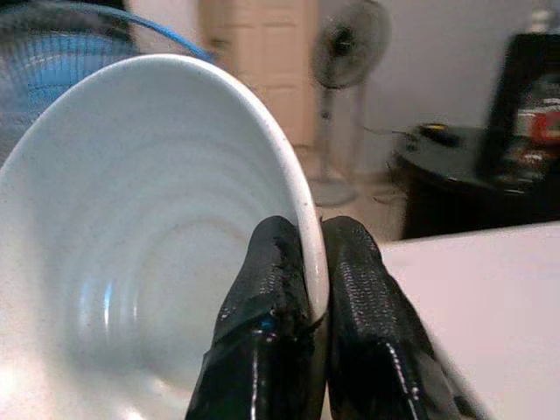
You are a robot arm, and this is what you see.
**Question:** What distance is pixel x=40, y=198 from the camera at? In centimetres, please.
**Answer:** About 13.7 cm.

**Question:** Where along the depth axis is the white bowl seen at x=132, y=255, counting from the camera? In centimetres, please.
**Answer:** About 14.4 cm.

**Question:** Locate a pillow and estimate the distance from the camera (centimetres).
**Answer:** This photo doesn't show any pillow.

**Question:** the depth at pixel x=307, y=199? In centimetres, please.
**Answer:** About 7.7 cm.

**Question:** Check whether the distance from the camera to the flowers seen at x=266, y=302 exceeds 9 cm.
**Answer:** I can't tell, because I don't see any flowers.

